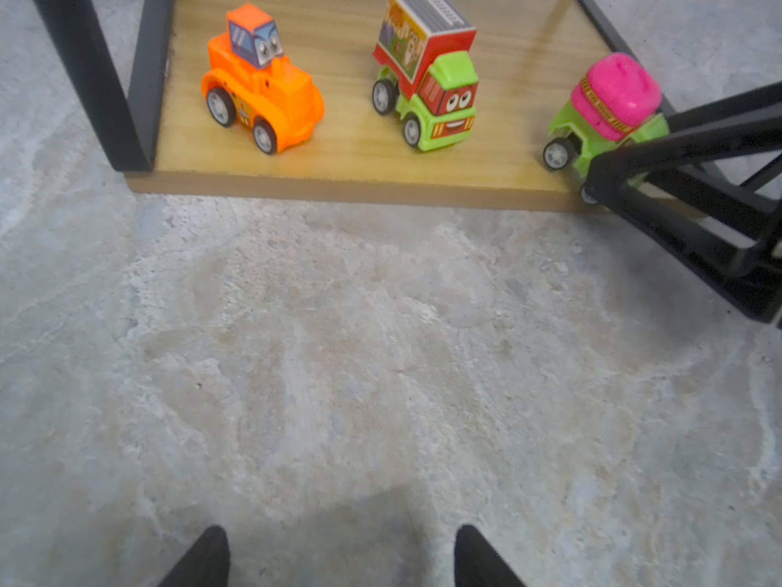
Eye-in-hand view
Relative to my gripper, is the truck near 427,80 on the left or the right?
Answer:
Right
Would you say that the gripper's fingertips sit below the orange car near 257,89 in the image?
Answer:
Yes
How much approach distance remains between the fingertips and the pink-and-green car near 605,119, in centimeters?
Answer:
Approx. 10.8 centimeters
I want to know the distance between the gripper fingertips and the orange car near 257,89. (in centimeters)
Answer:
Approx. 14.6 centimeters
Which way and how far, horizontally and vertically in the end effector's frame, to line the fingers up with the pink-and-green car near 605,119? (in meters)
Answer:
Right by 0.110 meters; up by 0.094 meters
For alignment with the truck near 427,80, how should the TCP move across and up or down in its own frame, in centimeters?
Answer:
Right by 3.7 centimeters; up by 10.7 centimeters
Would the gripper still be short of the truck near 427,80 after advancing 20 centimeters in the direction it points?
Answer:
No
